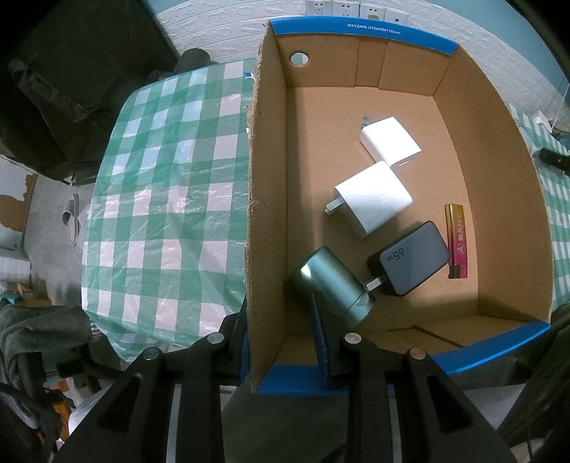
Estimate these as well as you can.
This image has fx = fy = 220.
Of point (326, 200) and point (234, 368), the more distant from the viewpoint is point (326, 200).
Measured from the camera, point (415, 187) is 0.194 meters away.
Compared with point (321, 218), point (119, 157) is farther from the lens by 0.049 meters.
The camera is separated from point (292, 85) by 0.226 meters.
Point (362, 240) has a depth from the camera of 0.192 meters.
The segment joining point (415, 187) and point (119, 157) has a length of 0.401 meters.
